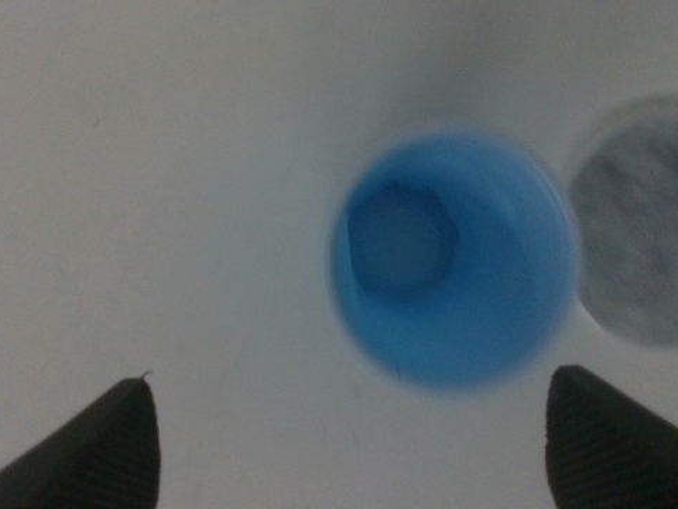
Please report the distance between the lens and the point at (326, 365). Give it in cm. About 24.3 centimetres
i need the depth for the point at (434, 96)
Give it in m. About 0.245 metres
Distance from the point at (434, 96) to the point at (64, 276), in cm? About 15.2 centimetres
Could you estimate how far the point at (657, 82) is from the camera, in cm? About 25.0 centimetres
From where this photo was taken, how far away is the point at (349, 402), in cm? About 24.5 centimetres
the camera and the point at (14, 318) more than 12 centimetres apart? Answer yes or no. Yes
